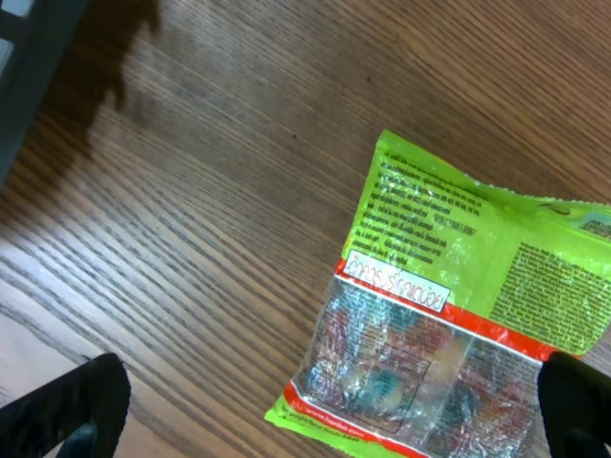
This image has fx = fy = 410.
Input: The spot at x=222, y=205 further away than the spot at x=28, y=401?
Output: yes
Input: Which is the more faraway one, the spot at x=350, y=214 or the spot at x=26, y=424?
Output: the spot at x=350, y=214
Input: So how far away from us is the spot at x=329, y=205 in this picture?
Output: 21.1 centimetres
